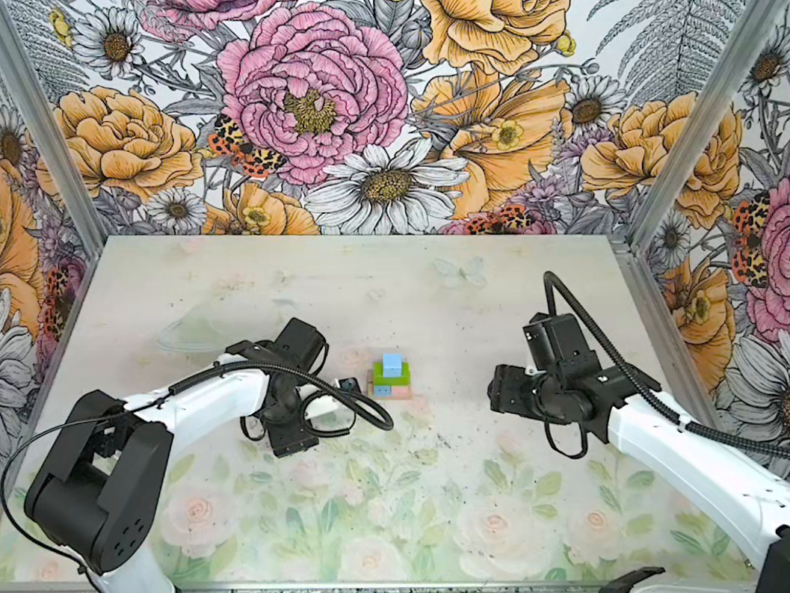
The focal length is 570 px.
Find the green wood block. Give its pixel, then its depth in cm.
(378, 378), 94.9 cm
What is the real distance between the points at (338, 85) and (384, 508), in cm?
70.9
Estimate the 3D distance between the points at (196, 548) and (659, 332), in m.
0.932
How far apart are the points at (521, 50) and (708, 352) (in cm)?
65.0
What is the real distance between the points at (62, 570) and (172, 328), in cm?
43.5
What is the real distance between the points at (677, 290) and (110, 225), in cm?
119.5
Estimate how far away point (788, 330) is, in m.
0.870
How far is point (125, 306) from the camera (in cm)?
111.7
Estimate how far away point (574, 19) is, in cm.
91.9
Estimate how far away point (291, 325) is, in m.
0.763
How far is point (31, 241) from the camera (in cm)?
101.6
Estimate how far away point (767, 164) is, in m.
0.908
